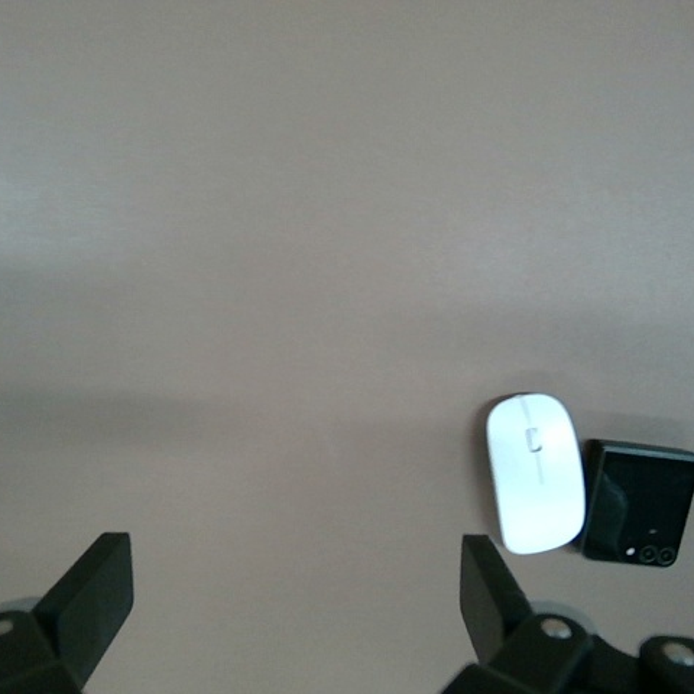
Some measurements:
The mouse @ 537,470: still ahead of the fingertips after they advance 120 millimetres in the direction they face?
Yes.
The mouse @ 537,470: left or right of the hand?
Right.
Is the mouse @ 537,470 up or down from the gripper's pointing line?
Down.
